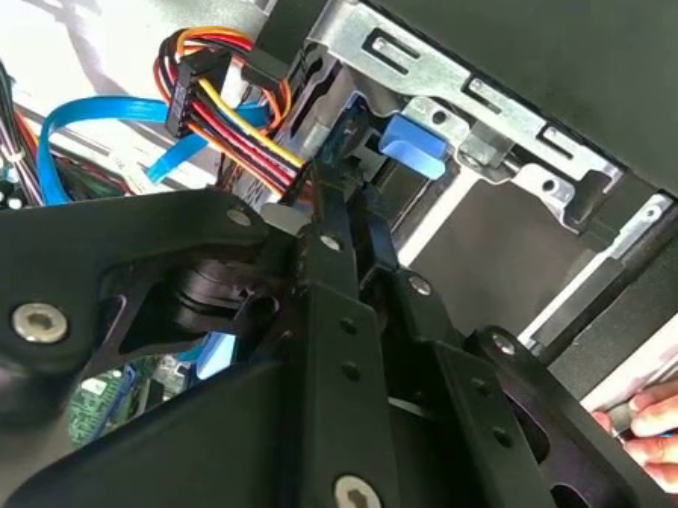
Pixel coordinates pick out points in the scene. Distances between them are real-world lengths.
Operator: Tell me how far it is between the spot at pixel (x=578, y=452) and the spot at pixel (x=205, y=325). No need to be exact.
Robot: 7 centimeters
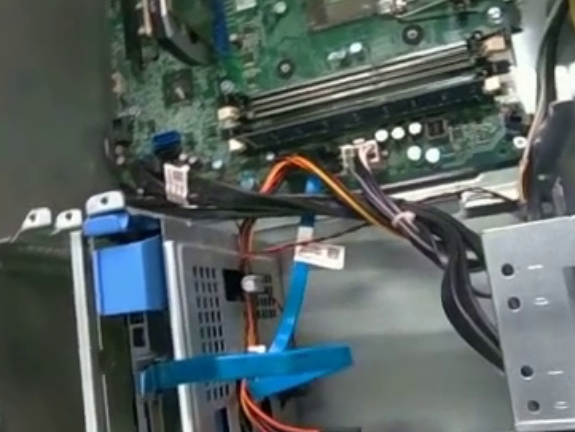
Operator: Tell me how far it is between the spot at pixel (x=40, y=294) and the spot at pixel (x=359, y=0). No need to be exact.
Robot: 24 centimeters
